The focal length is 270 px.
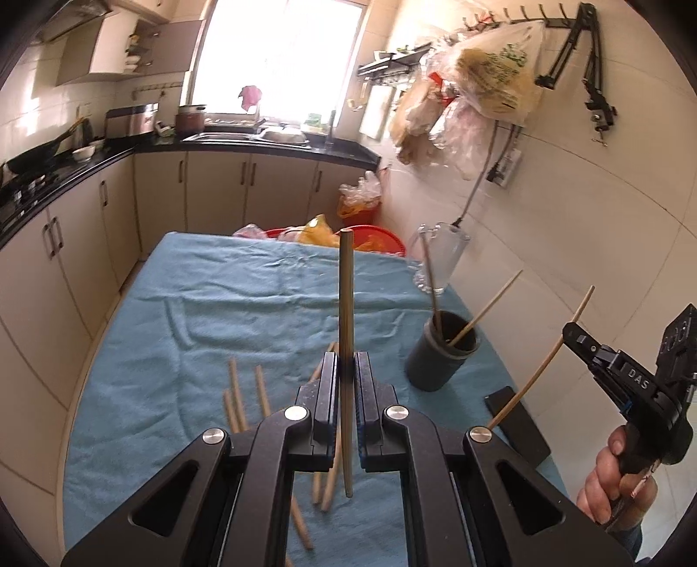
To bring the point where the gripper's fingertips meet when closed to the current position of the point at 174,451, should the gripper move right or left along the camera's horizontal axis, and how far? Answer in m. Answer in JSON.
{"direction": "left", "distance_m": 0.188}

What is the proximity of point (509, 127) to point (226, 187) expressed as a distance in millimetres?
1358

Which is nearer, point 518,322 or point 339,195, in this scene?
point 518,322

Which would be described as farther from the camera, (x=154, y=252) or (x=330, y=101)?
(x=330, y=101)

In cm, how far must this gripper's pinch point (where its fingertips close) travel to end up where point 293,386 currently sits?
22.8

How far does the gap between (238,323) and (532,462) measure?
1.702 ft

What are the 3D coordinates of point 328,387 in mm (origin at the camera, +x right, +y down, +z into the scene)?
(-6, 36, 94)

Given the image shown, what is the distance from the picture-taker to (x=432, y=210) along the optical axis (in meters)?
0.928

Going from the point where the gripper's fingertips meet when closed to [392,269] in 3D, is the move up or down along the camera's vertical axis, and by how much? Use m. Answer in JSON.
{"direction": "up", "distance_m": 0.086}

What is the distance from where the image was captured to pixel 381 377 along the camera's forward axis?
0.378 metres

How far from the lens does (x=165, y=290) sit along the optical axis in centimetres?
38.7

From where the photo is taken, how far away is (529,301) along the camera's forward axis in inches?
20.77

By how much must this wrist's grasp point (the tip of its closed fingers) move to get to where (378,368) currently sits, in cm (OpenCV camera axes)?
(4.9, 8.3, 26.1)

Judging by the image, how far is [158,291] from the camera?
14.89 inches

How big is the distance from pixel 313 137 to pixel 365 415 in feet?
6.447

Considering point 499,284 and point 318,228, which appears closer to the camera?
point 499,284

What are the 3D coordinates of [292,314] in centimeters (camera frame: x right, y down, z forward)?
(-8.7, 3.9, 43.2)

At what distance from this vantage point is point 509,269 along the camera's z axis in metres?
0.591

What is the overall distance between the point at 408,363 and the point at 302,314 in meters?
0.187

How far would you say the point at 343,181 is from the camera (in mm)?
1430

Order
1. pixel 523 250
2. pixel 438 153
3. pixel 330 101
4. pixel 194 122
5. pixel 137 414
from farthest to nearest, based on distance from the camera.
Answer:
1. pixel 330 101
2. pixel 194 122
3. pixel 438 153
4. pixel 523 250
5. pixel 137 414

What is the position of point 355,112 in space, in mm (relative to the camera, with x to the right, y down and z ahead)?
(63, -1248, 1581)

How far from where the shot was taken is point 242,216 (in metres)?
1.433

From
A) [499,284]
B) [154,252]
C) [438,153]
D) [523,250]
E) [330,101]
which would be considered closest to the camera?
[154,252]

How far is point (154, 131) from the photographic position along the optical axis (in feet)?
3.929

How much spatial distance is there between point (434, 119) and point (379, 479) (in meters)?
1.057

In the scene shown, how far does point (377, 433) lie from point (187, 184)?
5.208ft
